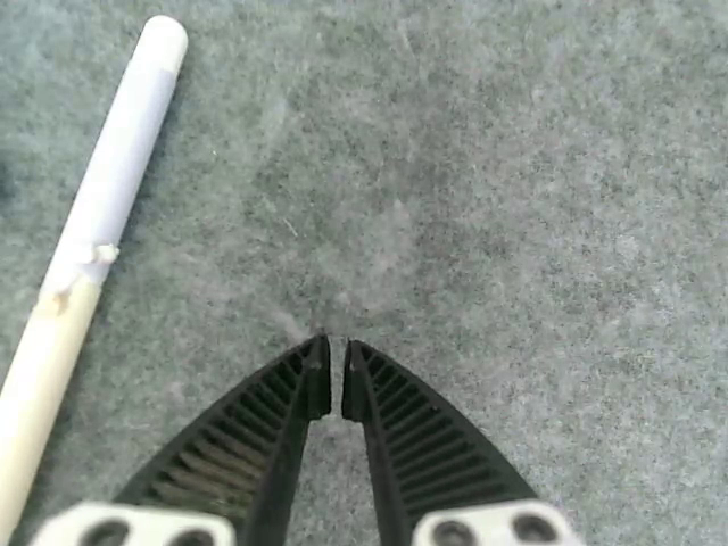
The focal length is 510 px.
distance from camera to the spot at pixel (99, 99):
13.6cm
the spot at pixel (139, 71) depth estimate:
13.1cm
front-most of the spot at pixel (122, 367), the spot at pixel (141, 526):
the spot at pixel (141, 526)
range to the spot at pixel (601, 462):
16.6cm
deeper object, the spot at pixel (224, 216) vs the spot at pixel (603, 265):
the spot at pixel (603, 265)
measured distance the spot at pixel (99, 99) to the spot at pixel (224, 216):
4.4cm
